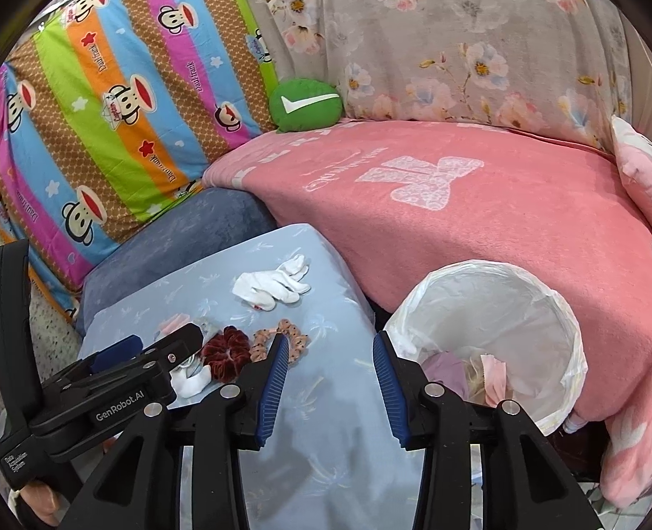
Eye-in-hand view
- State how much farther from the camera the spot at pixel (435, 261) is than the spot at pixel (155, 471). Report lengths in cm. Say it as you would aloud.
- Thirty-five centimetres
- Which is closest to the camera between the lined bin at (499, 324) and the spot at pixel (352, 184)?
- The lined bin at (499, 324)
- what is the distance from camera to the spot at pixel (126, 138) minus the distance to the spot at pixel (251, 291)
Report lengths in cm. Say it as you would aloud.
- Thirty centimetres
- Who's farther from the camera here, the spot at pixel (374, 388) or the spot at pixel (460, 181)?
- The spot at pixel (460, 181)
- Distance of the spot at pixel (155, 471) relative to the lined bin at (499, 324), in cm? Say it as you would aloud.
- Forty-five centimetres
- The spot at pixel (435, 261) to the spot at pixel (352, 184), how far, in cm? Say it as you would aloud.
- Twenty-four centimetres
